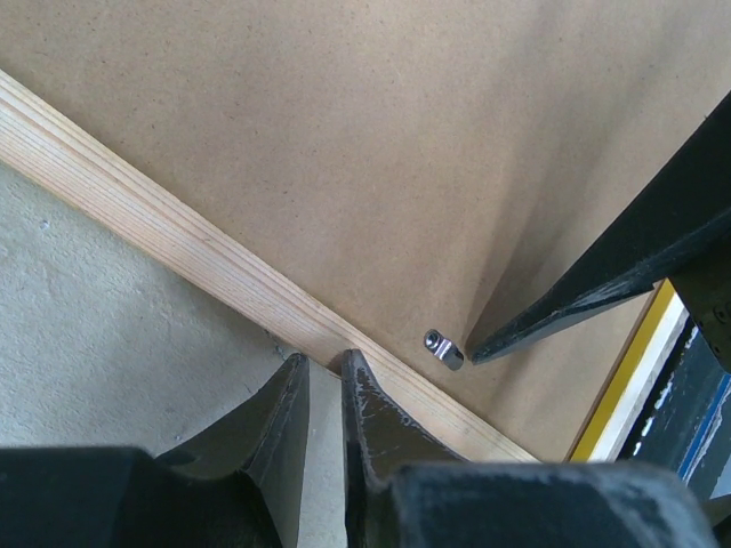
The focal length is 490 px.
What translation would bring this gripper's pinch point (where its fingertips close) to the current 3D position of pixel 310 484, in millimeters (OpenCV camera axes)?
(-8, 49, 26)

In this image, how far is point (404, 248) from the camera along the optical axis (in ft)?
0.549

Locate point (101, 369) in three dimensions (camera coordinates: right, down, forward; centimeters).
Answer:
(-7.2, 2.6, 13.0)

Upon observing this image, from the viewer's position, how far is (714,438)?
333 mm

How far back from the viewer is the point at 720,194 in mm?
114

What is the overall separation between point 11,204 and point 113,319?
0.037 meters

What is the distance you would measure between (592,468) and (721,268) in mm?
152

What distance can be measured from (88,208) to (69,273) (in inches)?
0.77

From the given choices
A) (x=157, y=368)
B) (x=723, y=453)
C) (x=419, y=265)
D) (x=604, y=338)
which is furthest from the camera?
(x=723, y=453)

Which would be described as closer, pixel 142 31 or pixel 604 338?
pixel 142 31

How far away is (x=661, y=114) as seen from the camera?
0.758ft

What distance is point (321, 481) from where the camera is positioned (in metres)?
0.175

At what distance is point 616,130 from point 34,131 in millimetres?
215

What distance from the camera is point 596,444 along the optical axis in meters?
0.234

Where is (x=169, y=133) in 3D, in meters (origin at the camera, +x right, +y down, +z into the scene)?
(-0.051, -0.036, 0.125)

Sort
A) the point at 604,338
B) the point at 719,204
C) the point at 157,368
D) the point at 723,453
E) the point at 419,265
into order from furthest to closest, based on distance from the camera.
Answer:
1. the point at 723,453
2. the point at 604,338
3. the point at 419,265
4. the point at 157,368
5. the point at 719,204

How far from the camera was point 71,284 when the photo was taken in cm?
12.3

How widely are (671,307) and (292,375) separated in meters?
0.224

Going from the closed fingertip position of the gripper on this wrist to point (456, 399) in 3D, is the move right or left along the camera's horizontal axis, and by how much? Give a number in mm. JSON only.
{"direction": "right", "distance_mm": 47}

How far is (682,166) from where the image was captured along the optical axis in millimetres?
122

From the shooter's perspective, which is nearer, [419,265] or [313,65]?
[313,65]

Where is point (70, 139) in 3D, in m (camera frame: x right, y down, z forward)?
(-0.068, -0.031, 0.111)

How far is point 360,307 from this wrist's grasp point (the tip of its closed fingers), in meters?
0.023

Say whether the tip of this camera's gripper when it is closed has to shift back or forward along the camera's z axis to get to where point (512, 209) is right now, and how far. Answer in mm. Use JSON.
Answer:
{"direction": "forward", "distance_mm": 43}

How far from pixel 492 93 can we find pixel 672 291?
0.157 m

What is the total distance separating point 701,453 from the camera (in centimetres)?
32.7
